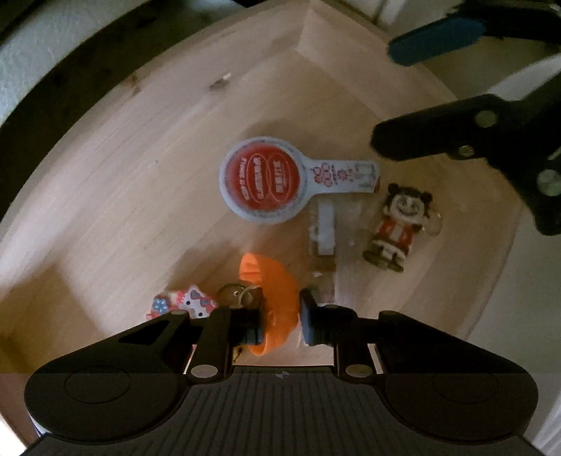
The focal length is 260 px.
**Calculate the distance from the spot at (208, 383) to the spot at (302, 441). Measure in centimetres. Just the number.**
2.8

**Range to the spot at (304, 426), in centimetres? Just the number.**
4.0

**From the viewpoint of this shot, is the spot at (129, 346) under 3 centimetres away? Yes or no?**
no

**Under 10 centimetres from the camera, the spot at (208, 383)? Yes or no?**
yes

**Checking: how far is the spot at (304, 426) from the spot at (219, 381), in centimetres? Just the number.**
2.4

**what's the real distance the spot at (103, 415) to the spot at (129, 346)
Measure in centimetres. Just the number.**
2.7

